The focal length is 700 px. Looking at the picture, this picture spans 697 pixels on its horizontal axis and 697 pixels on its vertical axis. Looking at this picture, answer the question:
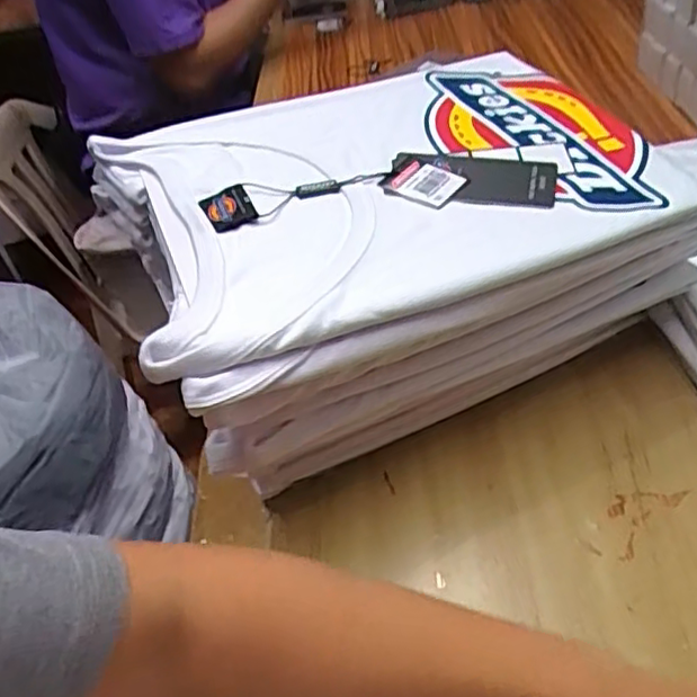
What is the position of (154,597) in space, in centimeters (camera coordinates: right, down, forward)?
(-7.5, 9.6, 27.5)

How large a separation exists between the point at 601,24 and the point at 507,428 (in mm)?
775

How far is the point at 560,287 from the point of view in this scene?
0.433 metres

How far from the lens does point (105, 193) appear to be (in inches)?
20.76

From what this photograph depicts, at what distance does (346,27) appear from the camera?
1210 millimetres

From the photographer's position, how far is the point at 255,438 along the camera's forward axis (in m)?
0.390

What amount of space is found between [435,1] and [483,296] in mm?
970

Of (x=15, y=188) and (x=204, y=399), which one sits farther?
(x=15, y=188)

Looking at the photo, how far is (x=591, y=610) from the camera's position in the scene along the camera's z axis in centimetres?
37.8

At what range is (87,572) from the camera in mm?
252

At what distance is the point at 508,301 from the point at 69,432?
1.612 ft

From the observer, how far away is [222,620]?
280 millimetres

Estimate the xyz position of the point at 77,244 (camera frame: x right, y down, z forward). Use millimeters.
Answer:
(-479, -183, 1266)

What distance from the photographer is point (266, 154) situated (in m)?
0.511

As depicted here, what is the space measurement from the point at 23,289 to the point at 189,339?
0.538 metres

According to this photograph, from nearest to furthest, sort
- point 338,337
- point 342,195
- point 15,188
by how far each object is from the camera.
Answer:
point 338,337 < point 342,195 < point 15,188

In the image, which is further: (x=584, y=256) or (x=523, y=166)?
(x=523, y=166)

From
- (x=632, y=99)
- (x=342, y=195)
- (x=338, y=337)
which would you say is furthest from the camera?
(x=632, y=99)

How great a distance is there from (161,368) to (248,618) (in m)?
0.125

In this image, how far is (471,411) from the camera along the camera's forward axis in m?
0.494

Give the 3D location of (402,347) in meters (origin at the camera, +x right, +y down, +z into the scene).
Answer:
(0.030, -0.001, 0.393)

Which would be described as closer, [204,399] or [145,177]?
[204,399]
